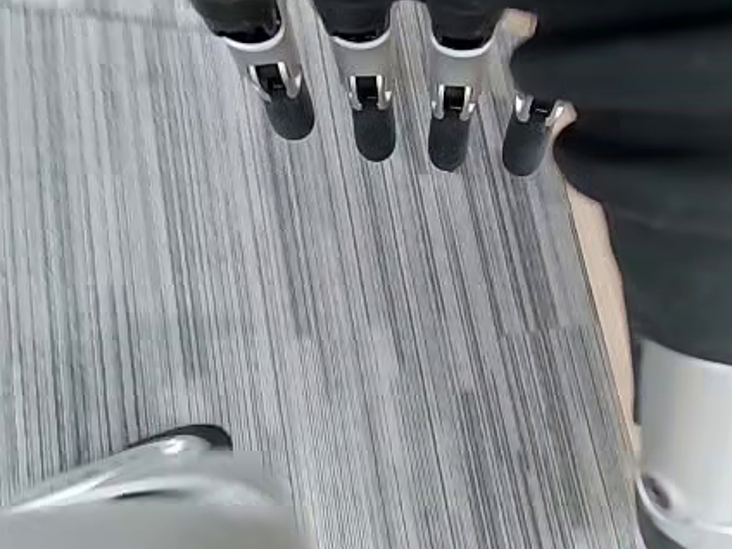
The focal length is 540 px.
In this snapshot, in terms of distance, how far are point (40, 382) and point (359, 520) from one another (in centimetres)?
31.8

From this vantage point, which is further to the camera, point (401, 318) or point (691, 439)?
point (401, 318)

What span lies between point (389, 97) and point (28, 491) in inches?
18.42

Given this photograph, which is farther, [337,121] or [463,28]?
[337,121]

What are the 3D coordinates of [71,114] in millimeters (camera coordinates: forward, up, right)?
(552, 155, -284)

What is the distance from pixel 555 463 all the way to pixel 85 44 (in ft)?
2.282

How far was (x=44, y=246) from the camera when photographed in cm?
51.4

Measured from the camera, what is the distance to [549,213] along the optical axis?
745mm

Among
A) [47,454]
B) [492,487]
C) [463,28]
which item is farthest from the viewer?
[492,487]

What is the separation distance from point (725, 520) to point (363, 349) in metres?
0.530

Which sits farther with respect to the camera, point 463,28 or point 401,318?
point 401,318

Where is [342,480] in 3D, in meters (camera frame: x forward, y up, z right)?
(0.545, -0.210, -0.023)

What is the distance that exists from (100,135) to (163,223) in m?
0.104

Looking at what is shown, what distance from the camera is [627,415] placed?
27.19 inches

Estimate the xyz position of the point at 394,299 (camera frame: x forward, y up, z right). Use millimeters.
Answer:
(620, -29, 33)

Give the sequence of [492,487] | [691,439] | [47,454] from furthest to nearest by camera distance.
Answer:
[492,487], [47,454], [691,439]

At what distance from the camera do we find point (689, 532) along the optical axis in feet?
0.224

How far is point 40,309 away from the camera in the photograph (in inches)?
19.64

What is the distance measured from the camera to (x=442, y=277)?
0.651 meters

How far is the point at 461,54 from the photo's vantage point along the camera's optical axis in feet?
0.434

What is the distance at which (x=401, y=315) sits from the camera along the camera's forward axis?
617mm

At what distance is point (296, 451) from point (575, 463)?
35.4cm

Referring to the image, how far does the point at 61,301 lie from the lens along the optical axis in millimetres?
506
